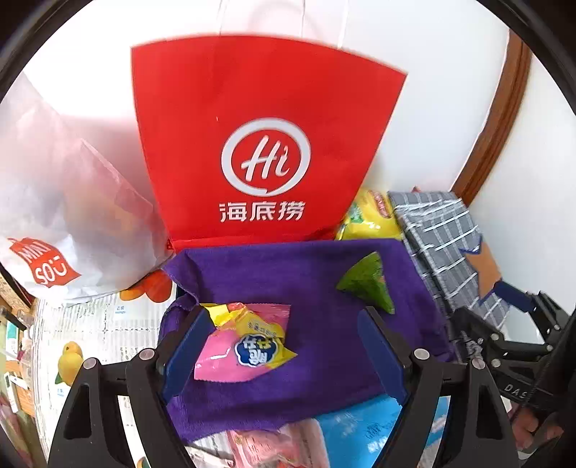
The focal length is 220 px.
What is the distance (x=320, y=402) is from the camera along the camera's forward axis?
0.187 metres

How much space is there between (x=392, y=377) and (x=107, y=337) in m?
0.299

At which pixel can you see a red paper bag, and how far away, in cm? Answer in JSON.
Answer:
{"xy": [266, 144], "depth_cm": 17.8}

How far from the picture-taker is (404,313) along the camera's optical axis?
27.4 cm

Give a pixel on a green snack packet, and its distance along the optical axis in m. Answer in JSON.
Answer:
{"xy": [367, 283], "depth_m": 0.263}

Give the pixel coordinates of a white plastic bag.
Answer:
(54,216)

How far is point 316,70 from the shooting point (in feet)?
0.416

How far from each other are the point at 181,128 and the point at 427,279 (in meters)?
0.391

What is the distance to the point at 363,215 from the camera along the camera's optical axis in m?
0.333

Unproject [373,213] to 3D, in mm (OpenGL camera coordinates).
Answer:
(148, 61, -343)

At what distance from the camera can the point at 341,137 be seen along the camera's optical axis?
18.2 cm

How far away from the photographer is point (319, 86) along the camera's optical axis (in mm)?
139

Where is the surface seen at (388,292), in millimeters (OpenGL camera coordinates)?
(154, -62, -296)

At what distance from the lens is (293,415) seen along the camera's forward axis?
16.3cm

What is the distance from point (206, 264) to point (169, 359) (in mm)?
210

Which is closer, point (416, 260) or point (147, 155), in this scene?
point (147, 155)

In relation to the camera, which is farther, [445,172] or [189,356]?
[445,172]

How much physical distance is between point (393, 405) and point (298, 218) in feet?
0.753

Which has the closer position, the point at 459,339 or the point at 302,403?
the point at 302,403

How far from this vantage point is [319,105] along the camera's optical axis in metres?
0.153

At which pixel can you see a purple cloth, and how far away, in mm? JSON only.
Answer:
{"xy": [310, 274], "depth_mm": 300}
